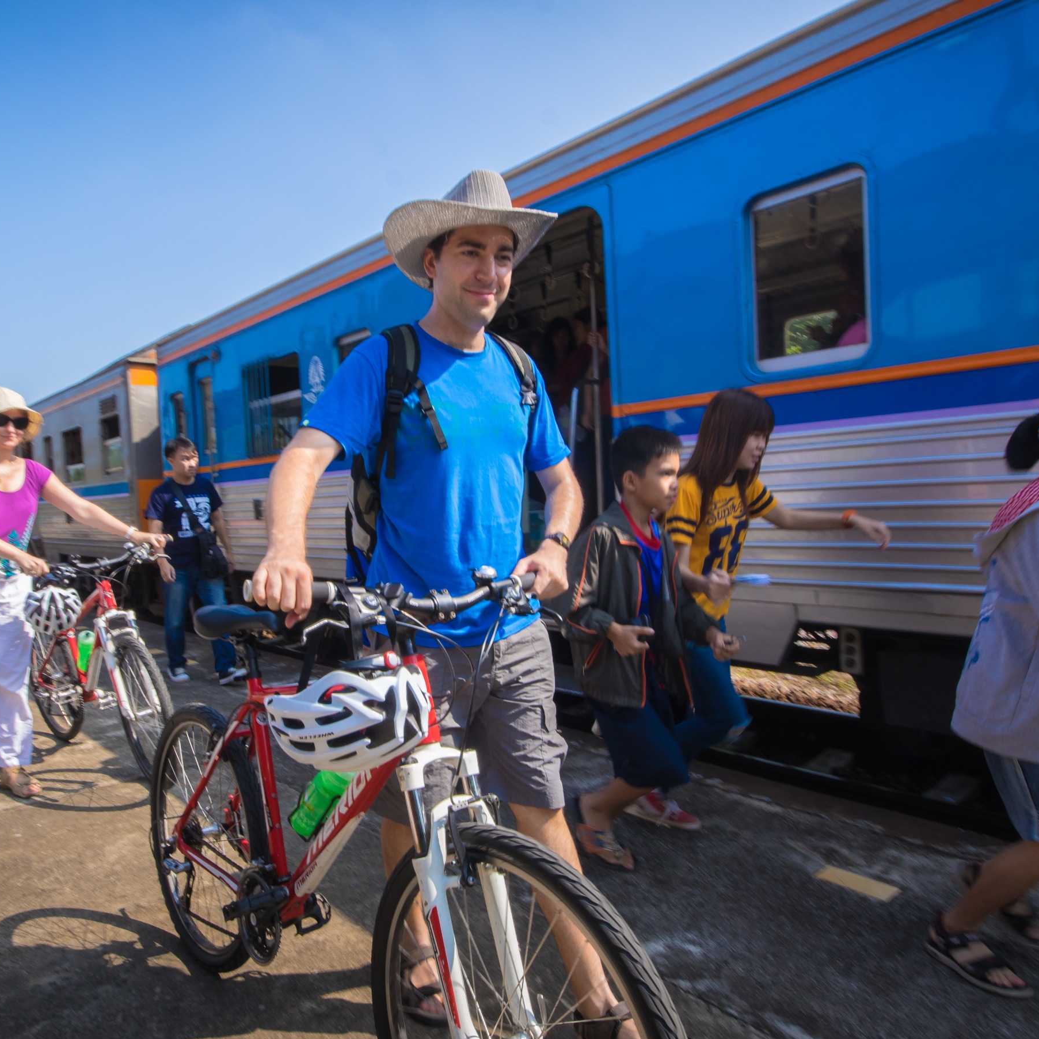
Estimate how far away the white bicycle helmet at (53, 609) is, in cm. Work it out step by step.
Endpoints: (28, 623), (78, 593)
Real span ~ 32.3 cm
Span in the image = sqrt((78 - 28)**2 + (623 - 593)**2) = 58 px
Focal length ~ 880 px
Depth = focal length * real span / span in the image = 880 * 32.3 / 58 = 490.1 cm
